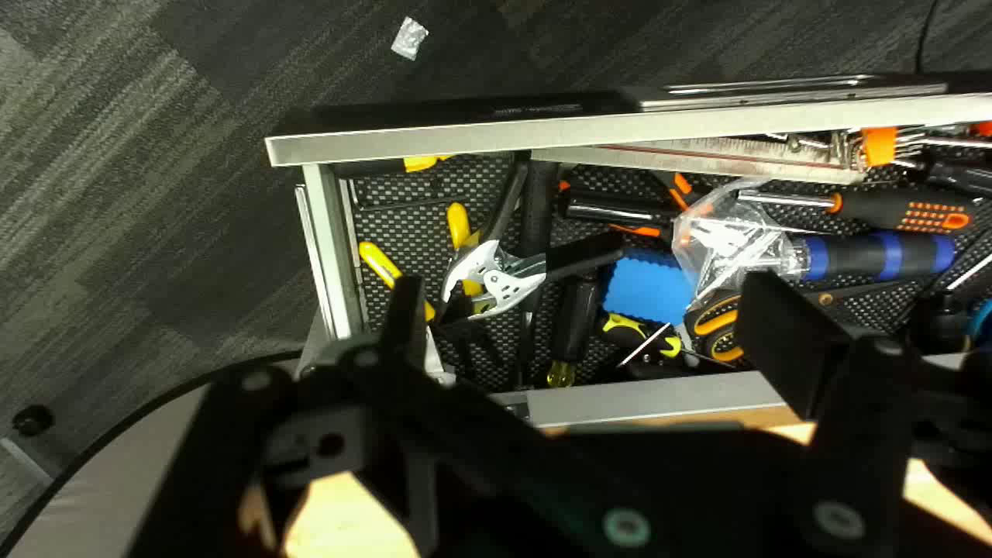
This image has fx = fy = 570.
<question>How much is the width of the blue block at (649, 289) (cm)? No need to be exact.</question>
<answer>7</answer>
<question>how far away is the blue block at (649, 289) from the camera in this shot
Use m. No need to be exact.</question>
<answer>0.44</answer>
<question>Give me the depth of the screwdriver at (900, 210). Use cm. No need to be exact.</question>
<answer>45</answer>
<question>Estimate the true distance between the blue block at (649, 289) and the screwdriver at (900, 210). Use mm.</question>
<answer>211</answer>
